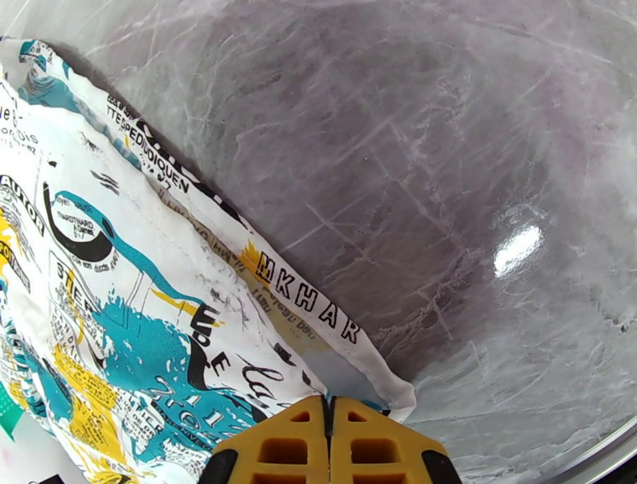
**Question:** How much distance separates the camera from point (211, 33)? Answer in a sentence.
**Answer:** Along the camera's viewing axis, point (211, 33) is 3.2 inches out.

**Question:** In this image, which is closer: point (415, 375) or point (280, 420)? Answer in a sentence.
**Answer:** Weighing point (415, 375) against point (280, 420) for camera distance, the nearer is point (280, 420).

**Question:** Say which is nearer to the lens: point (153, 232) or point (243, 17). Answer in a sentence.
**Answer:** Between point (153, 232) and point (243, 17), the one more in the foreground is point (243, 17).

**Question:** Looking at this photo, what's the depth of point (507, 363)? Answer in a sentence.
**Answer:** Point (507, 363) is at a depth of 3.6 inches.

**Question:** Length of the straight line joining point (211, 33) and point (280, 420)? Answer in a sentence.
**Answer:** Point (211, 33) and point (280, 420) sit about 4.4 inches from each other.

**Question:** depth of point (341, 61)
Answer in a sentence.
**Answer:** The range from the camera to point (341, 61) is 3.0 inches.

